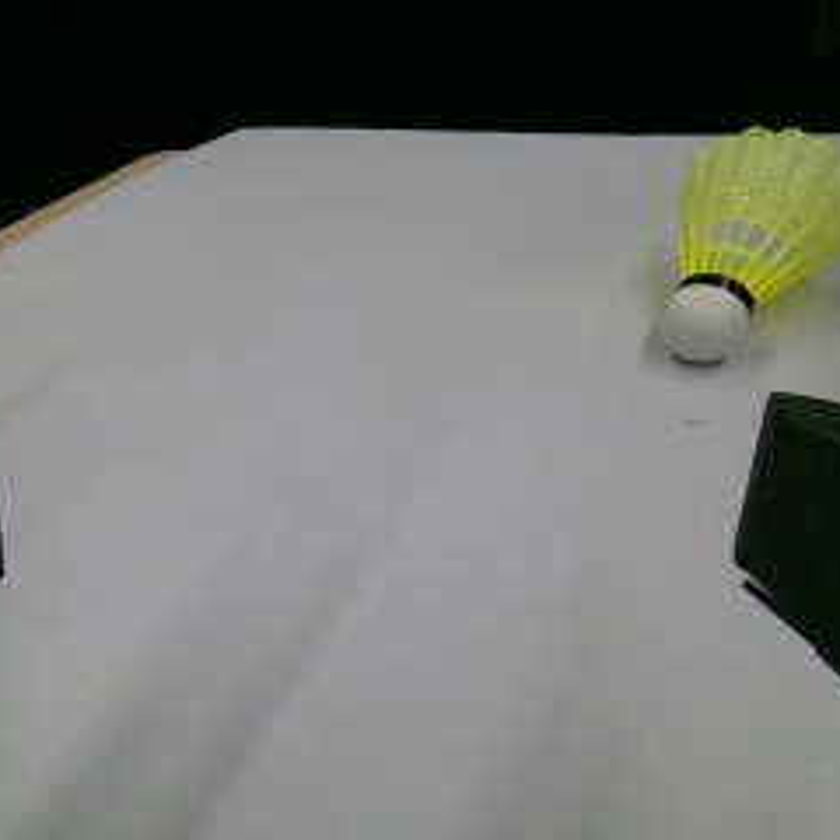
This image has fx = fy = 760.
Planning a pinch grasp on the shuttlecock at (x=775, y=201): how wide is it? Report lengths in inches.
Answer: I'd say 2.7 inches.
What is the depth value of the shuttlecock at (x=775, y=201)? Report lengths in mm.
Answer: The shuttlecock at (x=775, y=201) sits about 262 millimetres away.
